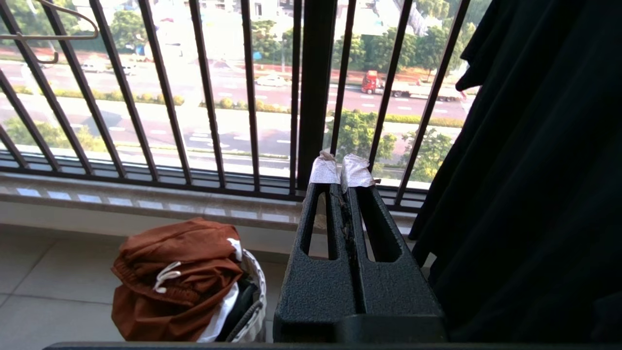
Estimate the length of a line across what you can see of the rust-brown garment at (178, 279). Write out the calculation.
Real span ≈ 26.5 cm
Opposite edges: (120, 279), (237, 279)
Span in the image = 237 − 120 = 117 px
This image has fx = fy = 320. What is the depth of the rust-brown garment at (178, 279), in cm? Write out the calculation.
Distance = focal length × real span / span in the image = 320 × 26.5 / 117 = 72.5 cm
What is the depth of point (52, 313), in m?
1.099
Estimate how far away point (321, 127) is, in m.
0.957
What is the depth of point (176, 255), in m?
0.742
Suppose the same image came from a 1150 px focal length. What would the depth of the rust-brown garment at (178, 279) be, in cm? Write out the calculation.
Distance = focal length × real span / span in the image = 1150 × 26.5 / 117 = 260.5 cm
